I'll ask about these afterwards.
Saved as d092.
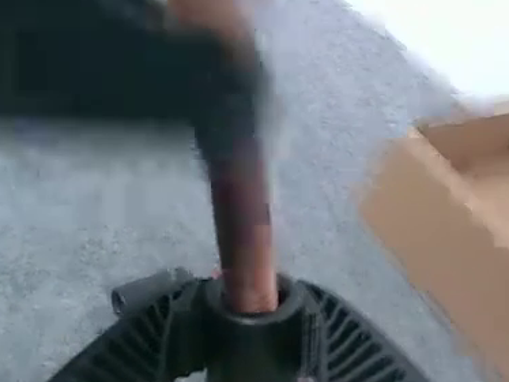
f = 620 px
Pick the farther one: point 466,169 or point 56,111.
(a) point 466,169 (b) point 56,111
(a) point 466,169

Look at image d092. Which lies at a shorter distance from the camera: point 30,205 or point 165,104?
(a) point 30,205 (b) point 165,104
(b) point 165,104

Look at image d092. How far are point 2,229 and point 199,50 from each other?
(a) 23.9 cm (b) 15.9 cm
(a) 23.9 cm

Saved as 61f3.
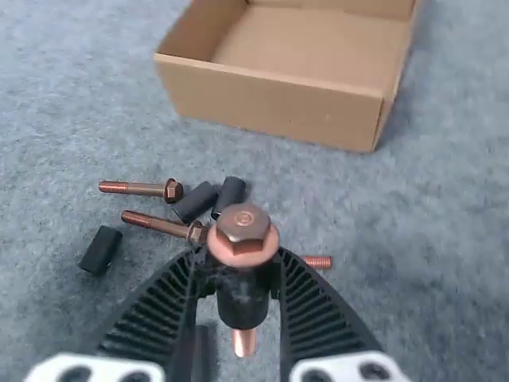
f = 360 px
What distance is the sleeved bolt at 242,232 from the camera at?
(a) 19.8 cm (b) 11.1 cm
(b) 11.1 cm

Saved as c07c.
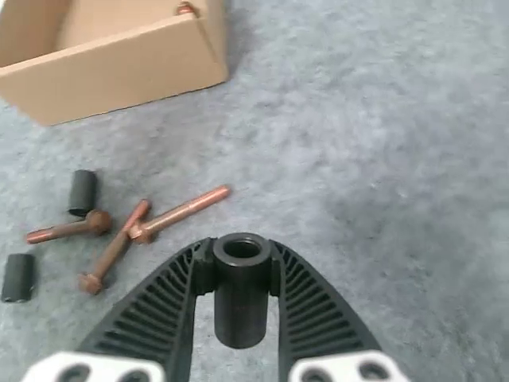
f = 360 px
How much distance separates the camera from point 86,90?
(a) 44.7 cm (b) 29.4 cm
(b) 29.4 cm

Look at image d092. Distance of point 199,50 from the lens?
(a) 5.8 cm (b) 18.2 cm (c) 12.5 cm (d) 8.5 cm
(d) 8.5 cm

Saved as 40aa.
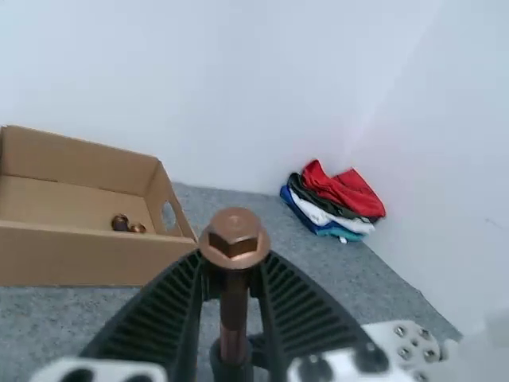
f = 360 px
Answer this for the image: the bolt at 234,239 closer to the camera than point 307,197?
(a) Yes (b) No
(a) Yes

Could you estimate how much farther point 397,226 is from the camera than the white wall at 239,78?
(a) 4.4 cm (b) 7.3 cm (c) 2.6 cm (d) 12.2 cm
(d) 12.2 cm

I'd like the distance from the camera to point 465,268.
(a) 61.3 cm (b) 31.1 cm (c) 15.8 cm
(a) 61.3 cm

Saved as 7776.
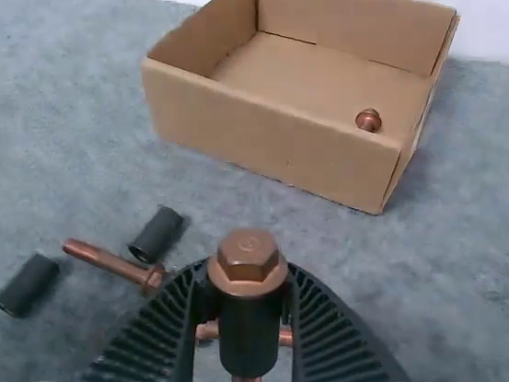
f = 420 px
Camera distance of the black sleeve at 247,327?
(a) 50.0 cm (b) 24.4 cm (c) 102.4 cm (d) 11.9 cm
(d) 11.9 cm

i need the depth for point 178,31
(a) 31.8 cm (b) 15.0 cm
(a) 31.8 cm

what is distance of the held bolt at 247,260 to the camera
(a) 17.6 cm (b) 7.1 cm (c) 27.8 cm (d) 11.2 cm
(d) 11.2 cm

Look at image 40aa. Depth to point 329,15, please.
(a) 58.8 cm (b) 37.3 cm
(a) 58.8 cm

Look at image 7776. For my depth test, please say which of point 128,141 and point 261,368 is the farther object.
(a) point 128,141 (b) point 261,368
(a) point 128,141

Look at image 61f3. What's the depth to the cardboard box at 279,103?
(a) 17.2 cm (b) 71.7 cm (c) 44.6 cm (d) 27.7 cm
(d) 27.7 cm

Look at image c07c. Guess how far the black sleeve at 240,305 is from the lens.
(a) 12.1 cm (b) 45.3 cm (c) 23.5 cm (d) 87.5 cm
(a) 12.1 cm

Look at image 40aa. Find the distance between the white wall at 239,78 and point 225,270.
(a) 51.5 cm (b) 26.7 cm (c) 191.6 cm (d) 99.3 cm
(a) 51.5 cm

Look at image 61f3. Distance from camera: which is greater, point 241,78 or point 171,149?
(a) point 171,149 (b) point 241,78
(a) point 171,149

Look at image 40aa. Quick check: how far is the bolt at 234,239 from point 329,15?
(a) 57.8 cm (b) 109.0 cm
(a) 57.8 cm

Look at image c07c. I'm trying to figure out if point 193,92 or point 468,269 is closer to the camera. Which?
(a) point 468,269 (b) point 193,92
(a) point 468,269

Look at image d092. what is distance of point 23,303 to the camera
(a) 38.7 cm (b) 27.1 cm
(b) 27.1 cm

